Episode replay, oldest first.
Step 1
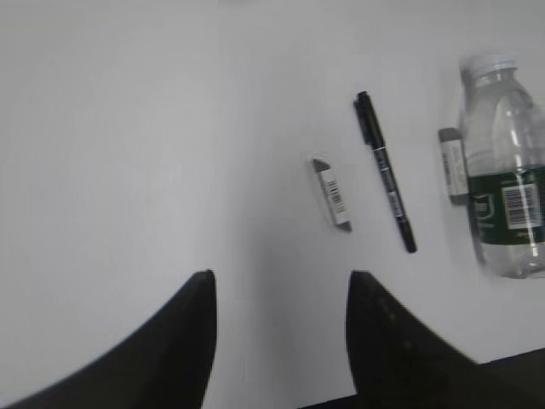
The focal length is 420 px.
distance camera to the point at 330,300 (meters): 0.346
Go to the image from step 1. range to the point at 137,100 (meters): 0.334
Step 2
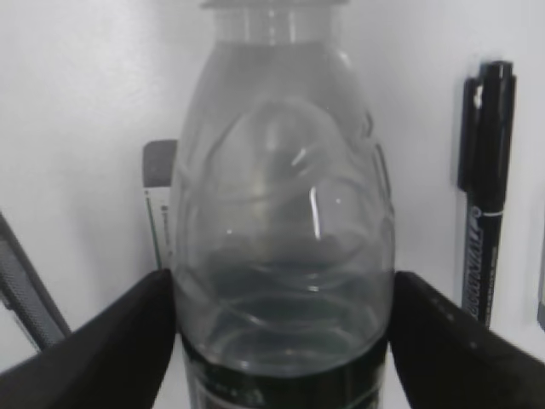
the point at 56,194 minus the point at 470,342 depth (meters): 0.051
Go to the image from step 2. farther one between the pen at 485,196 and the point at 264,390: pen at 485,196
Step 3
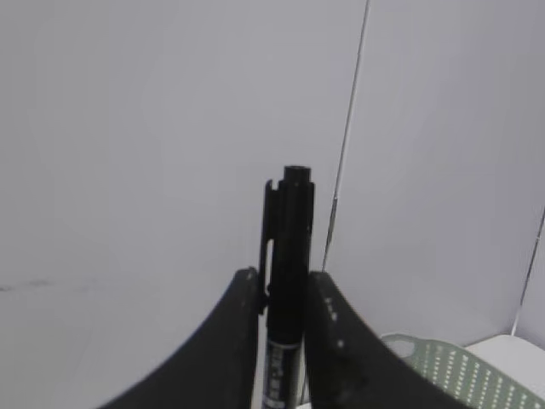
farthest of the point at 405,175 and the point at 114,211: point at 405,175
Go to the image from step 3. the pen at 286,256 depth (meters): 0.107
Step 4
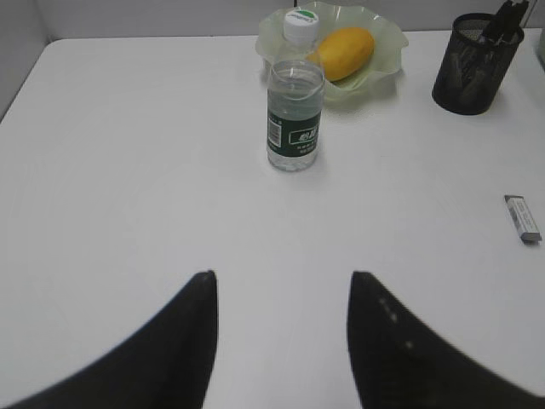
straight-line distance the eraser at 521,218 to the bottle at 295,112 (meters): 0.254
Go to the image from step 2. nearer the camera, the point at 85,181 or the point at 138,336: point at 138,336
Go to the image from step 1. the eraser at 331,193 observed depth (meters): 0.332
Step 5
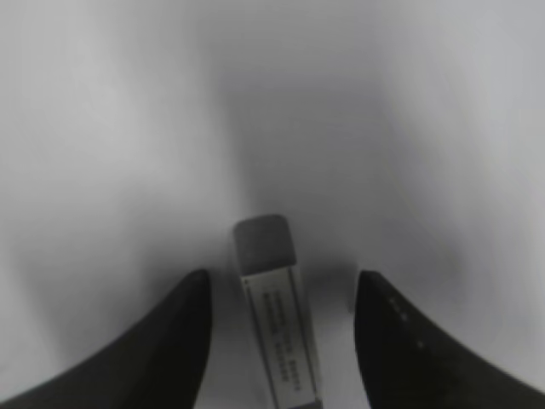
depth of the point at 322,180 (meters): 0.116
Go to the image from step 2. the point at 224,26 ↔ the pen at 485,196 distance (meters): 0.102
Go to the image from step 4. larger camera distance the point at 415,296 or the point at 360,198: point at 360,198
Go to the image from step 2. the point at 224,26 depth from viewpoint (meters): 0.119
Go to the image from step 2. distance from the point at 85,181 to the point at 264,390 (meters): 0.083
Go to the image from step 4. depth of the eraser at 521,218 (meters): 0.431
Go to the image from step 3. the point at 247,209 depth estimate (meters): 0.343
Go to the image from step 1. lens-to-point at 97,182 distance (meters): 0.330
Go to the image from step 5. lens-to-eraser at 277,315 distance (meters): 0.118
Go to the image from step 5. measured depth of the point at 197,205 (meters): 0.113
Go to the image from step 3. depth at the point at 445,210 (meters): 0.481
